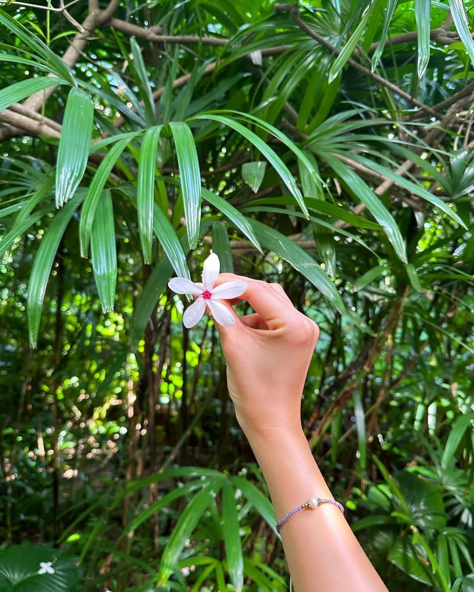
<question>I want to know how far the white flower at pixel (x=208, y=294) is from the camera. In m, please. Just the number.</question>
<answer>0.49</answer>
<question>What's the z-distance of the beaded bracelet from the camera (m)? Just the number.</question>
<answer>0.47</answer>
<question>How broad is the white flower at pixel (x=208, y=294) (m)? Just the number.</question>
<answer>0.06</answer>
